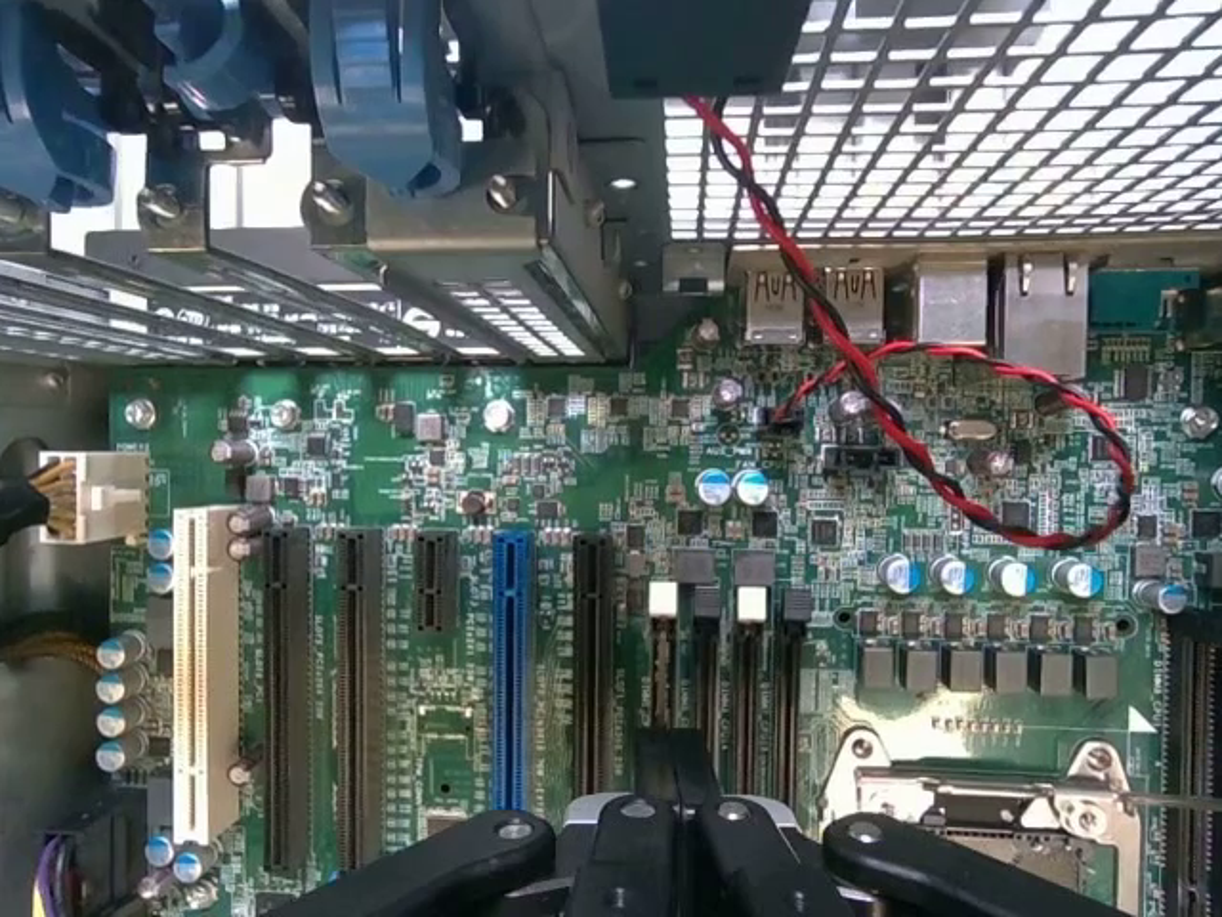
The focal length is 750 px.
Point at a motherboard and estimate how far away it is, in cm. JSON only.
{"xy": [482, 574], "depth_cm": 19.8}
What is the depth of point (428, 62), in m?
0.07
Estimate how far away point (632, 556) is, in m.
0.19
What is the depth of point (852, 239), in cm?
15.3
